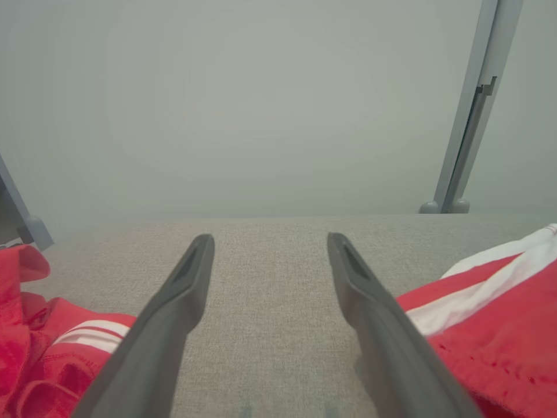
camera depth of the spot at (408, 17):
19.9in
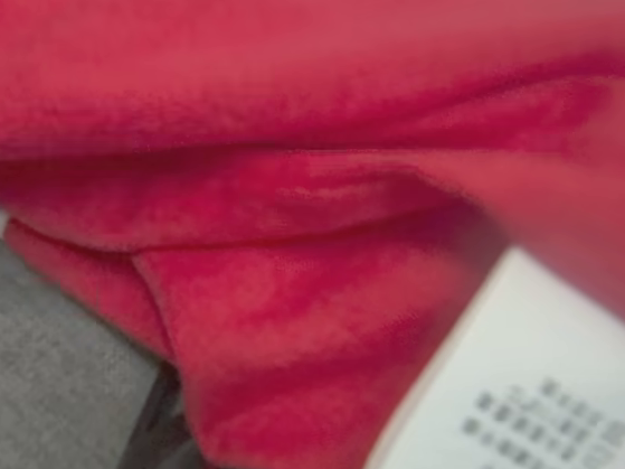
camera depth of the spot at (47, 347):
3.3in
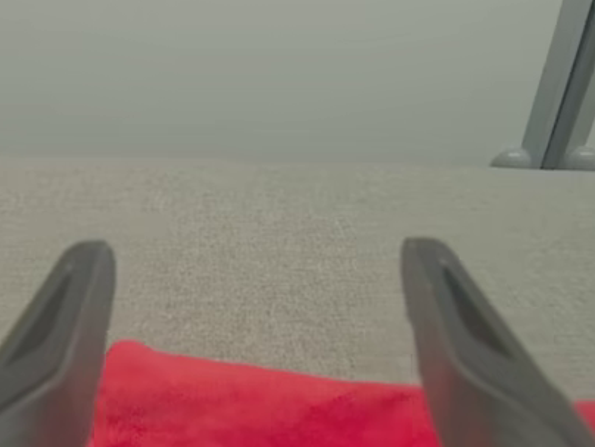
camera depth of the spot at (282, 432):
7.1in
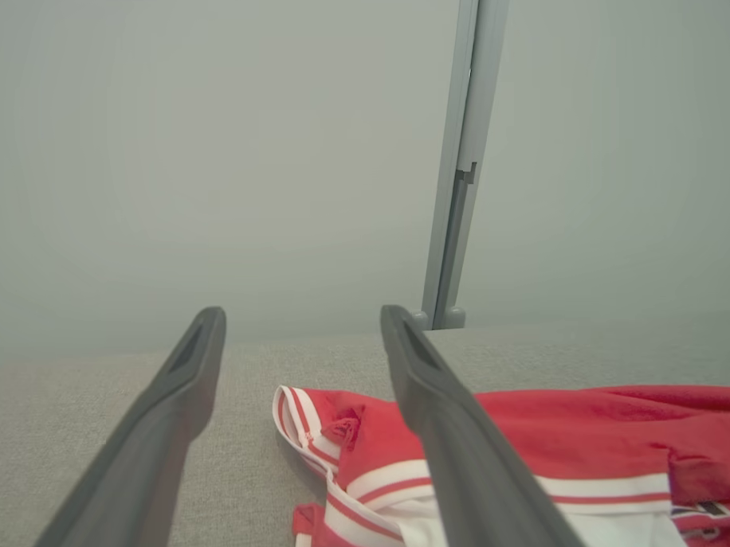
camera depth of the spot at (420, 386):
3.2in
